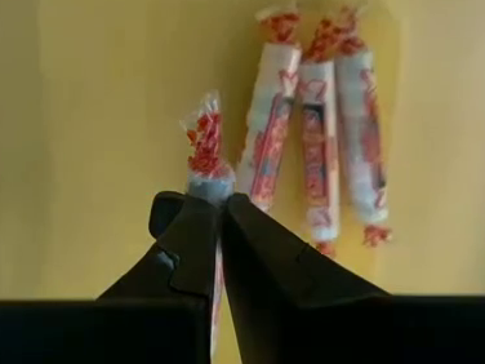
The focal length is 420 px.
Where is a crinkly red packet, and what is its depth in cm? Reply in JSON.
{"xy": [355, 56], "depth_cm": 13.7}
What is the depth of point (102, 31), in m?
0.127
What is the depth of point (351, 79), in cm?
13.8
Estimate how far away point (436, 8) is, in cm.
15.2
